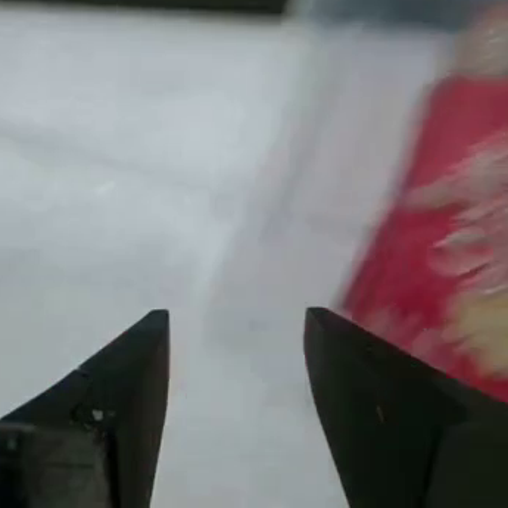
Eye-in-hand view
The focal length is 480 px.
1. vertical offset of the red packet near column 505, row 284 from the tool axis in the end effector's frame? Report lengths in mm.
21 millimetres down
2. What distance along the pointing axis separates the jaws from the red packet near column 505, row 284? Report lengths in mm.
66 millimetres
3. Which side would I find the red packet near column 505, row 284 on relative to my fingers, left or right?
Right
